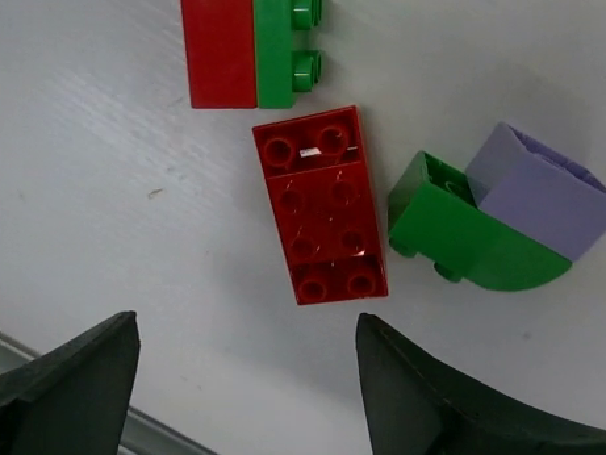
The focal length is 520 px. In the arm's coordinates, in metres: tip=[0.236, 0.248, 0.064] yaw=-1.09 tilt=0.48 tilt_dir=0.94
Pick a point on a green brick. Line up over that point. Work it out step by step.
Green brick: pixel (287, 7)
Spot straight below the gripper: (279, 255)
Error right in the image ≈ 0.008 m
Error up in the image ≈ 0.083 m
Image right, in the arm's axes = (cos(yaw), sin(yaw)) = (cos(-1.09), sin(-1.09)) = (0.462, -0.887)
Image up, in the arm's axes = (-sin(yaw), cos(yaw)) = (0.887, 0.462)
Move = error right * image right + error up * image up = 0.008 * (0.462, -0.887) + 0.083 * (0.887, 0.462) = (0.077, 0.031) m
New position = tip + move = (0.236, 0.248) + (0.077, 0.031) = (0.313, 0.279) m
Length of the move = sqrt(0.077^2 + 0.031^2) = 0.083 m
Lined up already (within 0.02 m)? 0.083 >= 0.02, so no
